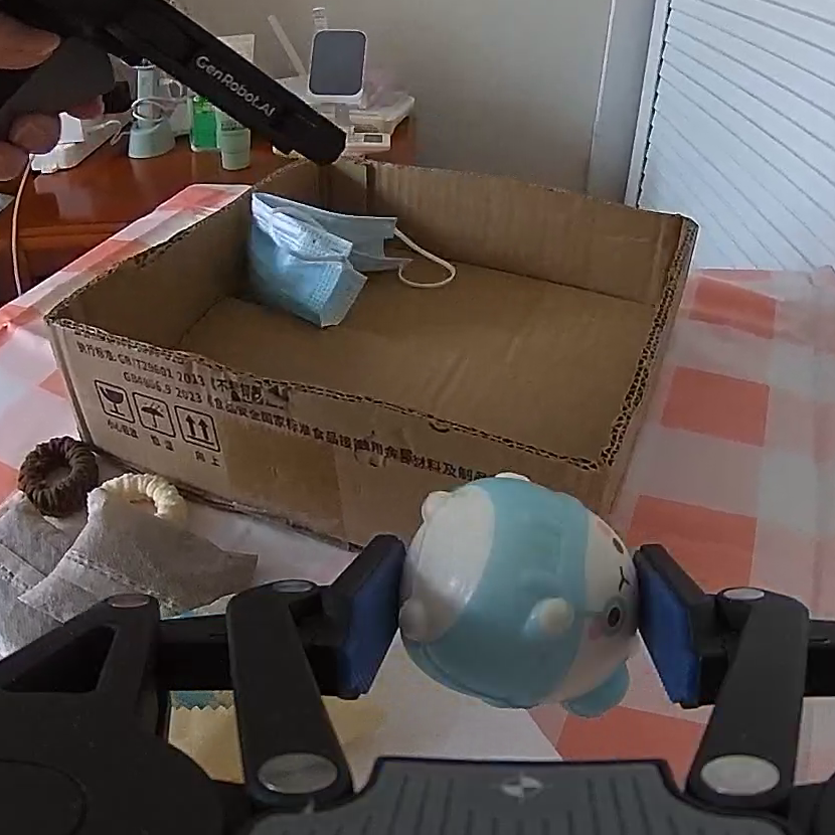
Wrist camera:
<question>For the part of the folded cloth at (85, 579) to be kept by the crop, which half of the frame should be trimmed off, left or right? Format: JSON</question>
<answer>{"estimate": "right"}</answer>
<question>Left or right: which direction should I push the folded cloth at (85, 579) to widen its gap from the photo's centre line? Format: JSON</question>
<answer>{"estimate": "left"}</answer>
